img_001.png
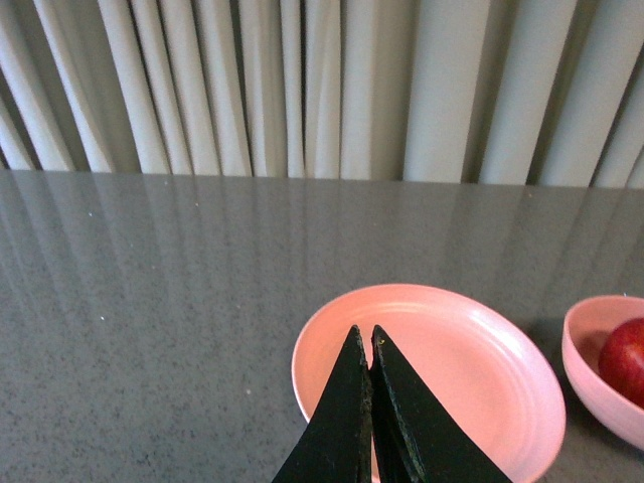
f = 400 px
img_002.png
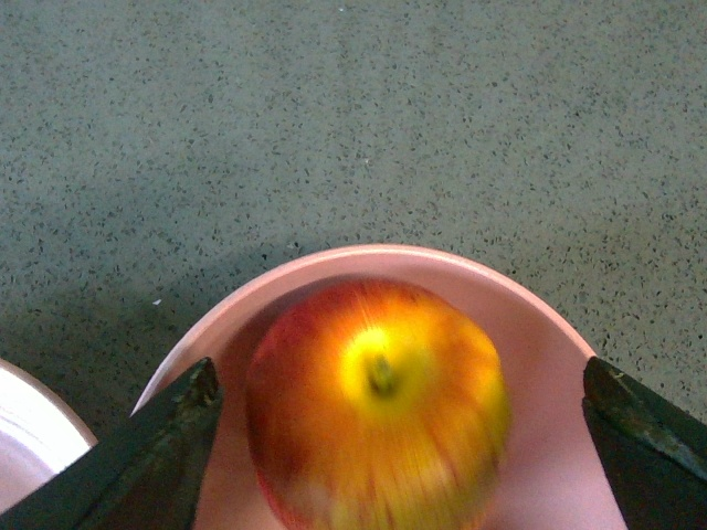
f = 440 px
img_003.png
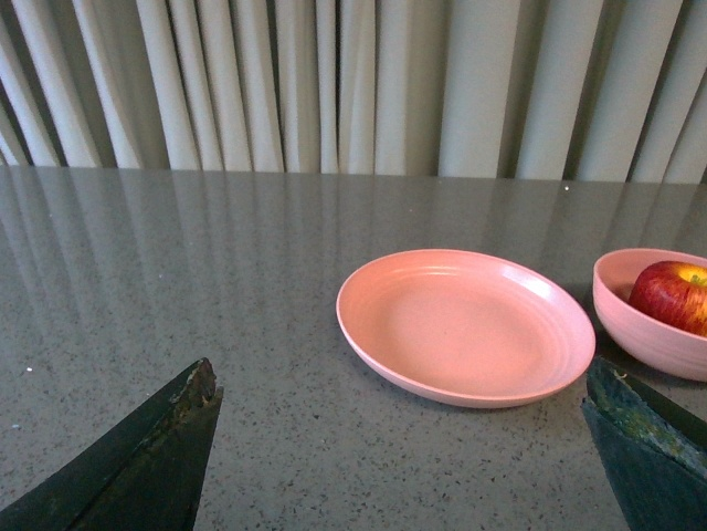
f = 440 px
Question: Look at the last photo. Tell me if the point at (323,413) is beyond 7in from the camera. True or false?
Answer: true

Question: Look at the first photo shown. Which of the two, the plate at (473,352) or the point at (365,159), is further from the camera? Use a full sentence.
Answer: Between the plate at (473,352) and the point at (365,159), the more distant from the lens is the point at (365,159).

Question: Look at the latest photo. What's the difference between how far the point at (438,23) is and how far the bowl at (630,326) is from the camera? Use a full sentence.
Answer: From the camera, the point at (438,23) is more distant than the bowl at (630,326) by 13.3in.

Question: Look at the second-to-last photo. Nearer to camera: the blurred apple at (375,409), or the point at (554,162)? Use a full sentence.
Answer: Of the two, the blurred apple at (375,409) and the point at (554,162), the one nearest the camera is the blurred apple at (375,409).

